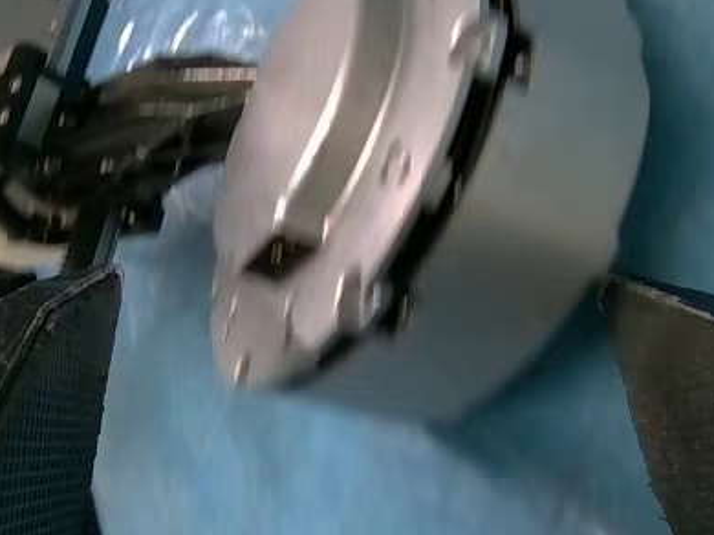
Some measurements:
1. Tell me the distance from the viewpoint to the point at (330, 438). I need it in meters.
0.163 m
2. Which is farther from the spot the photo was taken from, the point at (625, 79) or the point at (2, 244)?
the point at (2, 244)
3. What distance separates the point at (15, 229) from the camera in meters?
0.204 m
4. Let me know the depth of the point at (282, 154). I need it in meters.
0.105 m
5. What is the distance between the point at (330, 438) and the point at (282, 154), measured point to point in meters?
0.079 m
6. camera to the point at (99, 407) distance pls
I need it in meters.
0.090 m
